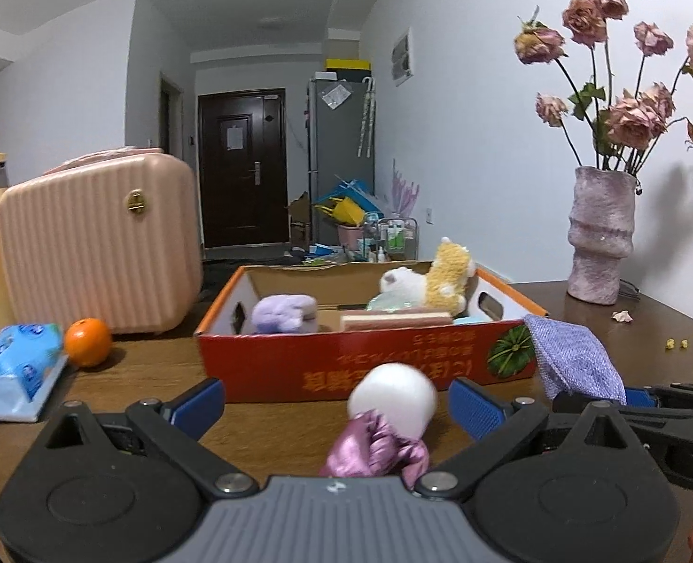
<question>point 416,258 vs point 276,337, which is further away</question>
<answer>Point 416,258</answer>
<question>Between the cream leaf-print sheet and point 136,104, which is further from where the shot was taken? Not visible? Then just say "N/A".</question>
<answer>N/A</answer>
